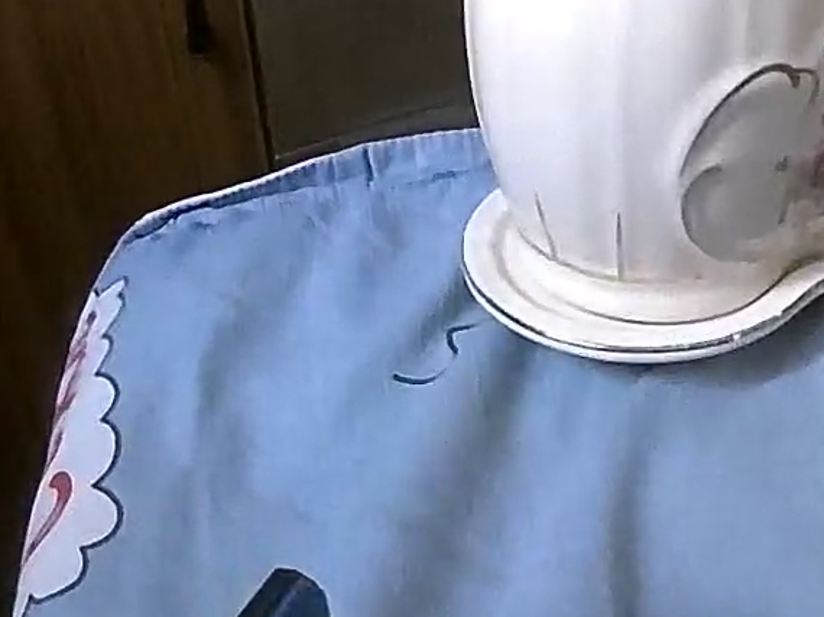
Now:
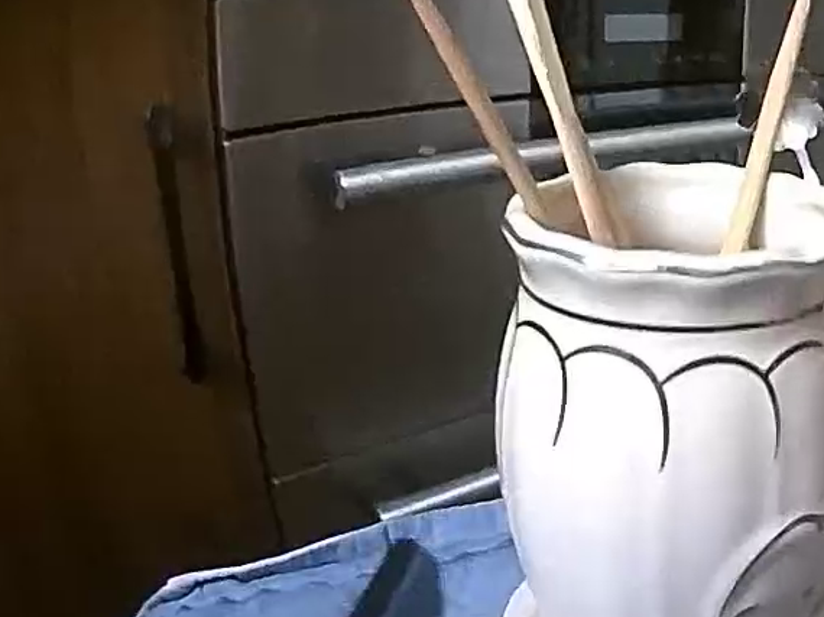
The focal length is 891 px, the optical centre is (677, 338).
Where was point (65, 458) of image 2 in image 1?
[64, 140]
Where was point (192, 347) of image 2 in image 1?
[196, 20]
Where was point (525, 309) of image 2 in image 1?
out of view
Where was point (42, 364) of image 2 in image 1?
[43, 46]
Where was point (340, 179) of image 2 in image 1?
out of view
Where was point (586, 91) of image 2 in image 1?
out of view
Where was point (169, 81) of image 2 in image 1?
out of view
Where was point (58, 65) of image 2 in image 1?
out of view
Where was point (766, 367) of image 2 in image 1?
out of view
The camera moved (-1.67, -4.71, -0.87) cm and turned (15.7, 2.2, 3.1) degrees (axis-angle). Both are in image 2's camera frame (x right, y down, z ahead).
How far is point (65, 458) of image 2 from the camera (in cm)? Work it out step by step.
In image 1: (64, 140)
Lens distortion: too large to triangulate
Depth by eye ≈ 40.3 cm
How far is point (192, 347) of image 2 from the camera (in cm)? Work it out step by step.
In image 1: (196, 20)
Lens distortion: too large to triangulate
Depth by eye ≈ 43.6 cm
